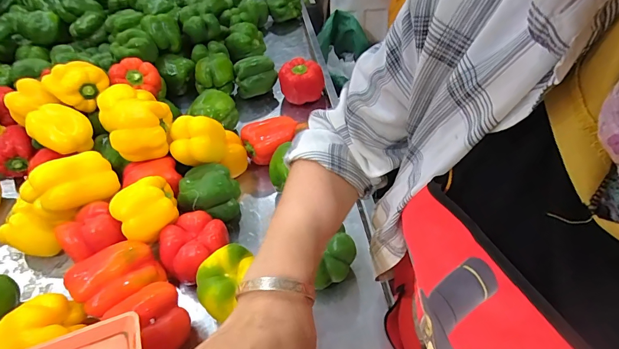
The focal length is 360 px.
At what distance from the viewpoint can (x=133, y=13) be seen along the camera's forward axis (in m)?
0.84

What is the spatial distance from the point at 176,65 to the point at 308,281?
0.70 m

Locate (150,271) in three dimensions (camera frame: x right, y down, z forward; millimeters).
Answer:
(-215, 131, 492)

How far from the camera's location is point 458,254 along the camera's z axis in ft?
0.77

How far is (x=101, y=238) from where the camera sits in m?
0.50

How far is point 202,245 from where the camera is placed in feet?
1.65

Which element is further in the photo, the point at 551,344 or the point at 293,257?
the point at 293,257

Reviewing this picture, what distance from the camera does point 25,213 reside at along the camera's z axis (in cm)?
53.1

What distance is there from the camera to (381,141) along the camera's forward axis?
335mm

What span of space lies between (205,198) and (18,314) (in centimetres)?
25.7

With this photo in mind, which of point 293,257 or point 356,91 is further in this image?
point 356,91

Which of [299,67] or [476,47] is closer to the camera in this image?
[476,47]

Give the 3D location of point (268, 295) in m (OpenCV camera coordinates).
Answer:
(-0.027, 0.080, 0.240)

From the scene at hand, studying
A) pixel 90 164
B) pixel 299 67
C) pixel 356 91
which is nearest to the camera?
pixel 356 91

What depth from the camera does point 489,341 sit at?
215 mm

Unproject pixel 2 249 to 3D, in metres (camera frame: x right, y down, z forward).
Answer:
(-0.491, 0.119, 0.580)

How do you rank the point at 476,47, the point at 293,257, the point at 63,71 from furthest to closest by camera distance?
the point at 63,71 → the point at 293,257 → the point at 476,47

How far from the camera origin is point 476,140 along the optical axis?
8.81 inches

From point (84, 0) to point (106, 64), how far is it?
23.2 centimetres

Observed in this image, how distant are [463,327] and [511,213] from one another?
7.8 cm

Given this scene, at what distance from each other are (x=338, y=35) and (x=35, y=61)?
870mm

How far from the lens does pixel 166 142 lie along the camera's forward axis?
576 mm
